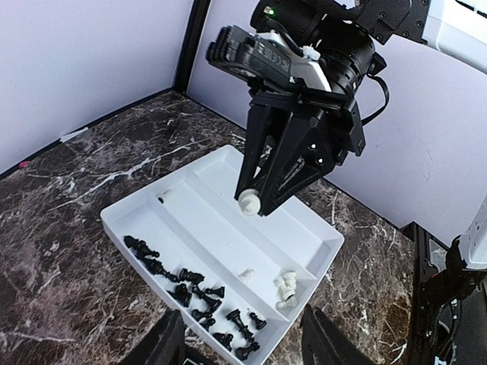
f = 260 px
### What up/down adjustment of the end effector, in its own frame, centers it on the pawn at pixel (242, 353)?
down 19.3 cm

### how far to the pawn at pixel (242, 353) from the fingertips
21.4 cm

